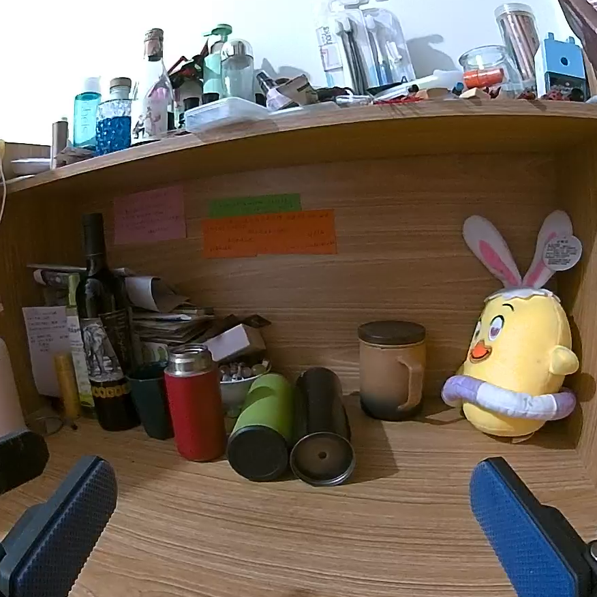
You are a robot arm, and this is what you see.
(1) in this photo, which way does the red insulated cup have to slide to end up at the brown mug: right or left?
Solution: right
(2) Is the width of the red insulated cup larger than 26 mm?
Solution: yes
